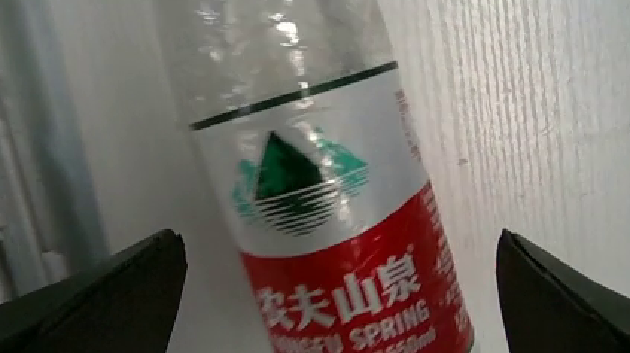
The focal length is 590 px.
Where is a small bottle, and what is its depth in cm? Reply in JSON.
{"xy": [295, 110], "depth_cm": 14.4}
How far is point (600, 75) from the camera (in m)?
0.204
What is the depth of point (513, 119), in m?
0.206
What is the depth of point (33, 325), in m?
0.085
